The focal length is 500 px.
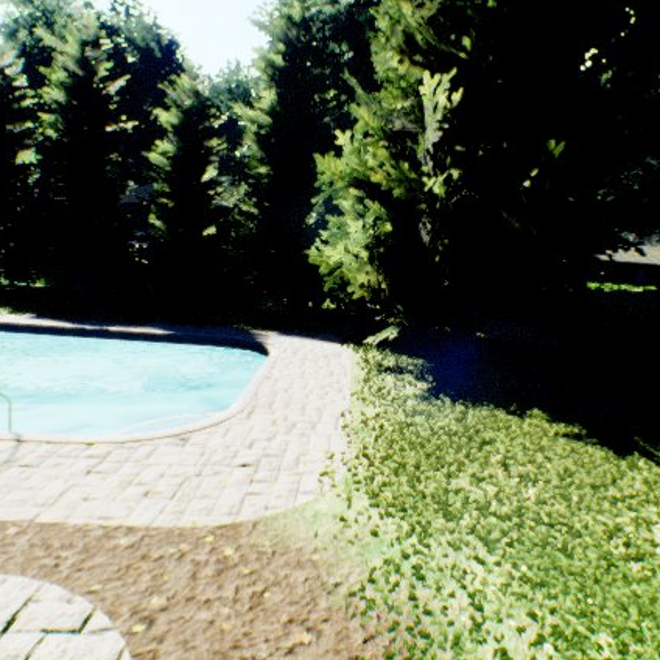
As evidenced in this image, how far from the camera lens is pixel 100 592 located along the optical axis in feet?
18.9

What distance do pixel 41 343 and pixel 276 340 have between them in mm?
8549

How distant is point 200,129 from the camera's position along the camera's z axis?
86.3 feet

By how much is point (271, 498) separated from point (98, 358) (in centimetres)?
1417

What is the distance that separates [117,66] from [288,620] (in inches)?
1845

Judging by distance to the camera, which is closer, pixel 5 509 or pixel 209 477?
pixel 5 509

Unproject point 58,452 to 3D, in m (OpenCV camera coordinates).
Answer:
(-4.48, 1.99, 9.04)

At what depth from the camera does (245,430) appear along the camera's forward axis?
10.3m

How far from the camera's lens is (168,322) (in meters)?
21.5

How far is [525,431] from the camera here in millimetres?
10856

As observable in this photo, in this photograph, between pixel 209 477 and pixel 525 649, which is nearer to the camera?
pixel 525 649

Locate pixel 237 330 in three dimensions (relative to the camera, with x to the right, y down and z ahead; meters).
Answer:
(-3.64, -0.06, 20.76)

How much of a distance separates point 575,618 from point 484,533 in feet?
5.44

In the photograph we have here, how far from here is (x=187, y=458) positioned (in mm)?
8989

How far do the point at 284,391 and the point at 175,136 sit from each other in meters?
18.6

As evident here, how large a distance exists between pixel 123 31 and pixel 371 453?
4832 cm

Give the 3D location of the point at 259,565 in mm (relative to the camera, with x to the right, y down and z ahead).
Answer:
(-790, 2749, 6244)

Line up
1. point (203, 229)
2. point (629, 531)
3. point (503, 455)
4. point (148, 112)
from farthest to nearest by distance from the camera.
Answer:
point (148, 112), point (203, 229), point (503, 455), point (629, 531)

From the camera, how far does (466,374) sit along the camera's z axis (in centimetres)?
1562

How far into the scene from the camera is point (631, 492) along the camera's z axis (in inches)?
323

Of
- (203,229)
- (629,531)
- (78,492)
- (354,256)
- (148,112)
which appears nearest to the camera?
(629,531)

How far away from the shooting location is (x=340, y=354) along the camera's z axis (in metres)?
17.6
